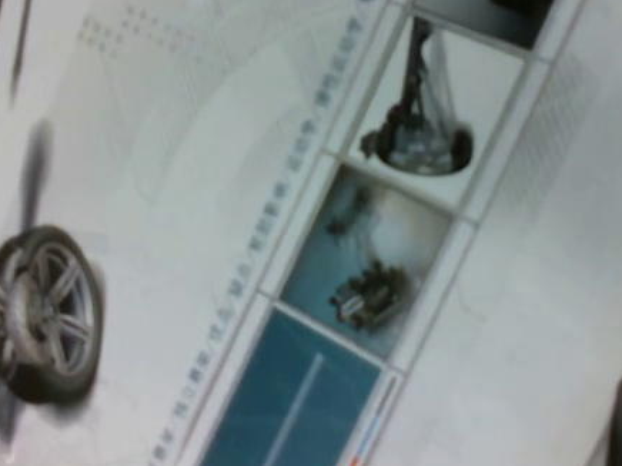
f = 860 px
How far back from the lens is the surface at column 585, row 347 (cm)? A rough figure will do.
13
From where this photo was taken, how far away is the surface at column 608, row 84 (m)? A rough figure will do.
0.13
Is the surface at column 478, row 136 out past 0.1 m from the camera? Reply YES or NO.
YES
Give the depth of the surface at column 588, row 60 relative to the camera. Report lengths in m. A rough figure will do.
0.13
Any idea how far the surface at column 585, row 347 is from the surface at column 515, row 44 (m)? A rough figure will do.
0.05
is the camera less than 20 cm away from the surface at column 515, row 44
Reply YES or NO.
YES
